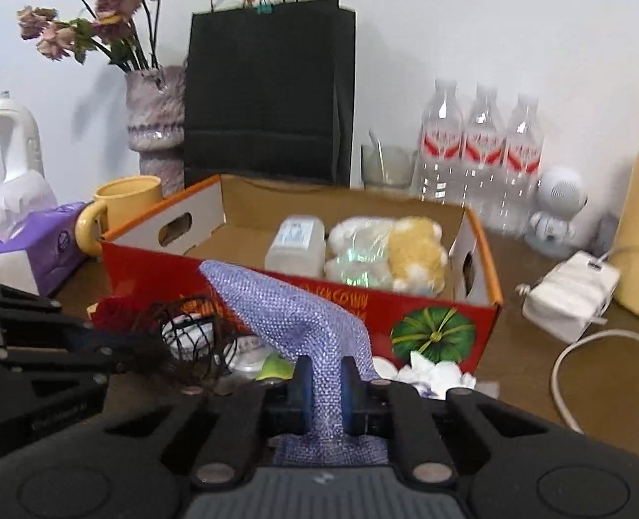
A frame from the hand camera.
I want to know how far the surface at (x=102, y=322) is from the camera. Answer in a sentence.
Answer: The estimated depth of the surface at (x=102, y=322) from the camera is 10.3 inches.
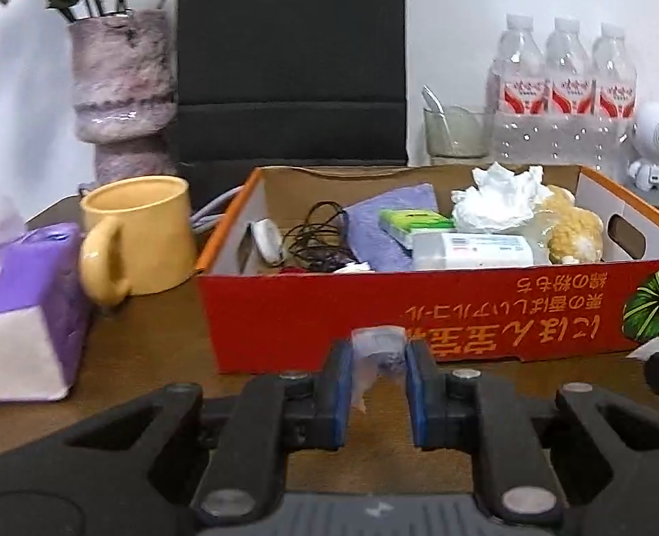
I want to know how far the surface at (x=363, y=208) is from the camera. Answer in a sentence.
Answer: The estimated depth of the surface at (x=363, y=208) from the camera is 18.6 inches.
